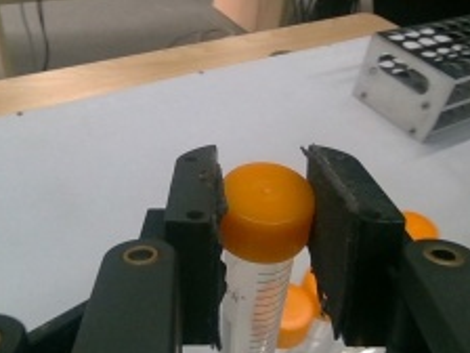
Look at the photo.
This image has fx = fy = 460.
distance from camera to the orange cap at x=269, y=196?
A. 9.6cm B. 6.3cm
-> A
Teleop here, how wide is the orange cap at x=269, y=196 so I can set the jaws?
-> 1.8cm
